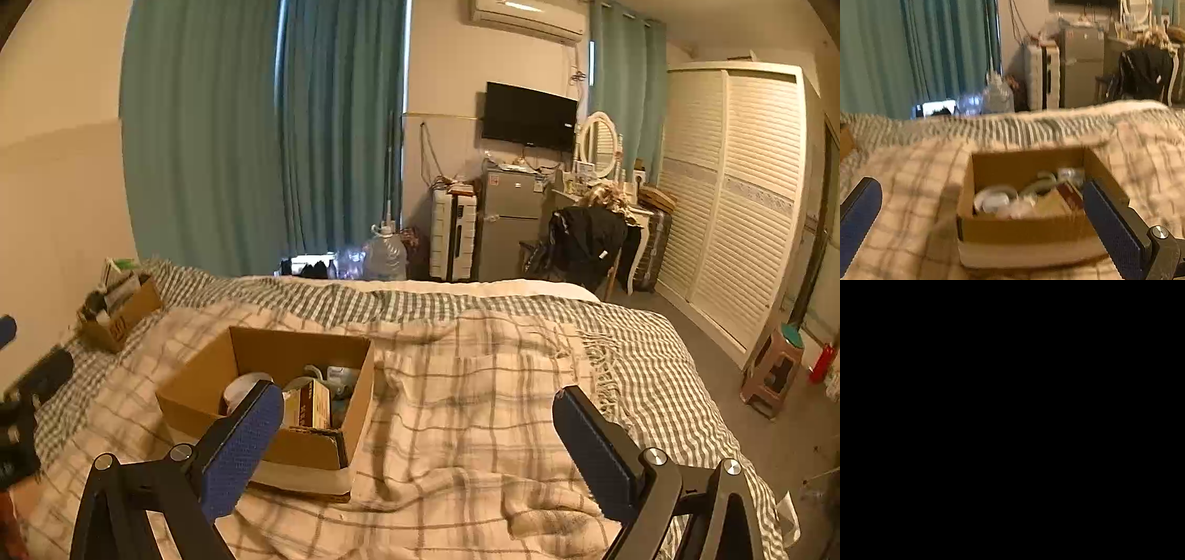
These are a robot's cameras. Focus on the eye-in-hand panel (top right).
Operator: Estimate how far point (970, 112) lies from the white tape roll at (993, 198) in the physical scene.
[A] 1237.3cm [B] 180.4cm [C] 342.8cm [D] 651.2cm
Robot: B
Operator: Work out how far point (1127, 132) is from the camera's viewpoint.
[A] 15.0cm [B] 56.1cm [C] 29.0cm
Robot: B
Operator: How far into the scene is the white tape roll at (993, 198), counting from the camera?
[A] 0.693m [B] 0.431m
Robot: B
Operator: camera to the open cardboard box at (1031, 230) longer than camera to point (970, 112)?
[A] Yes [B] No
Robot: B
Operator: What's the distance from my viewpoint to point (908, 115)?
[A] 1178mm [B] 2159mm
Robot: B
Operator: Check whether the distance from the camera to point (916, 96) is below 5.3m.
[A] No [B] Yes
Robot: B
